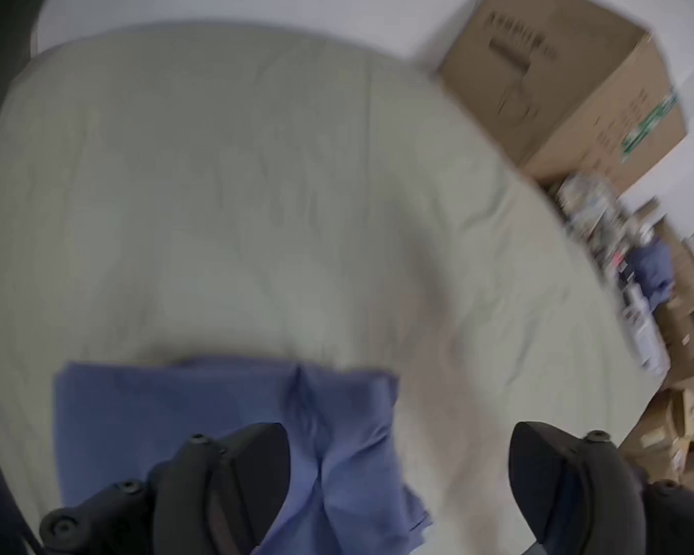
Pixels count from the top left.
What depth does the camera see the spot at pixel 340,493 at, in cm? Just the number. 15.4
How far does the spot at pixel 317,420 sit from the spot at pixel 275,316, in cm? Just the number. 8.3
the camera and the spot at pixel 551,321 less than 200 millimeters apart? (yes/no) No
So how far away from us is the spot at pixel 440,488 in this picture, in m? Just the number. 0.179
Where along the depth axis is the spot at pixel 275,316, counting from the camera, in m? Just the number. 0.217
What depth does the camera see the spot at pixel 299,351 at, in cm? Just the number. 20.9
